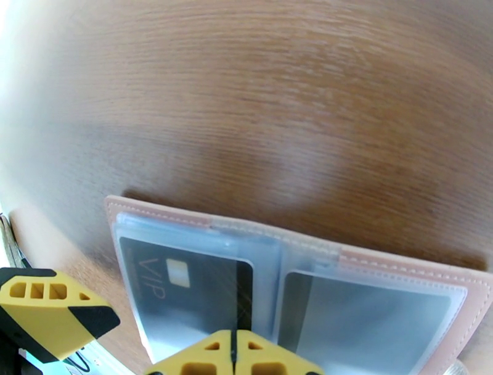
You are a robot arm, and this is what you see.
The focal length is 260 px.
gap fingertips the pink card holder at x=382, y=262: 57 mm.
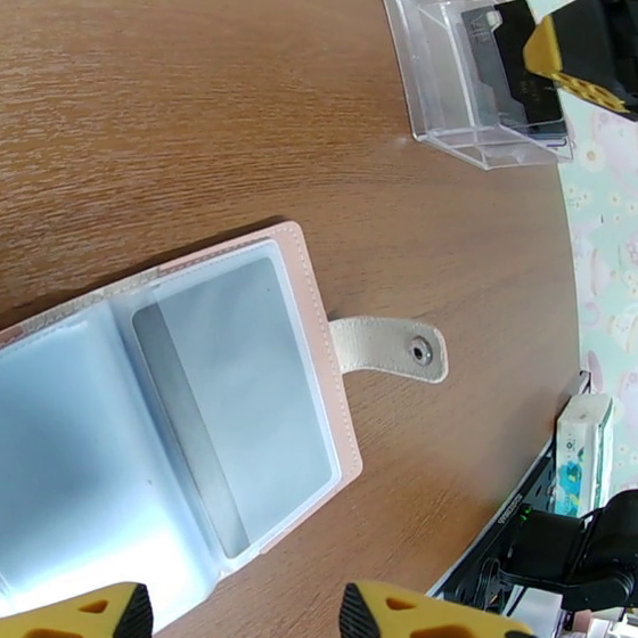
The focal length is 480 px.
gap fingertips the grey card: 73 mm.
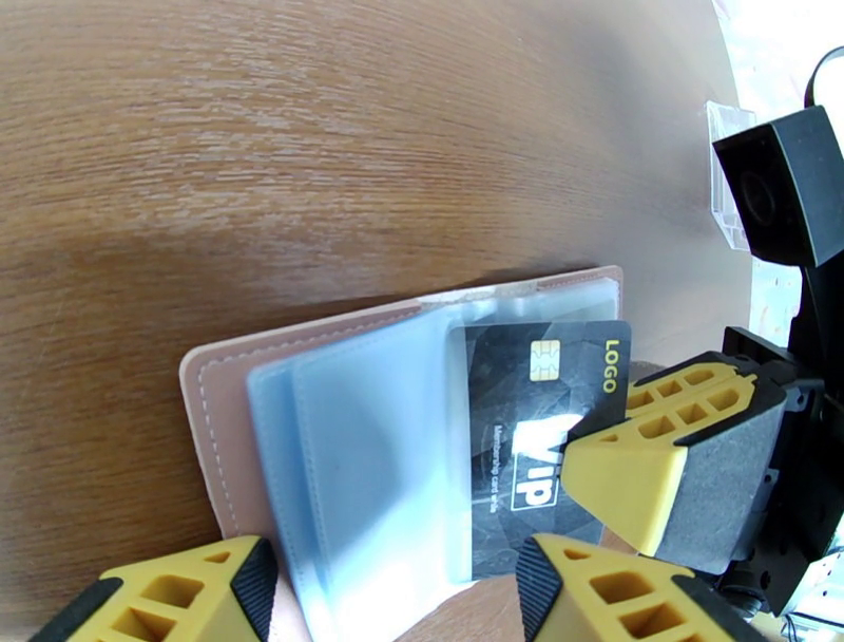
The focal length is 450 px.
gap fingertips the dark grey credit card at x=533, y=422: 49 mm.
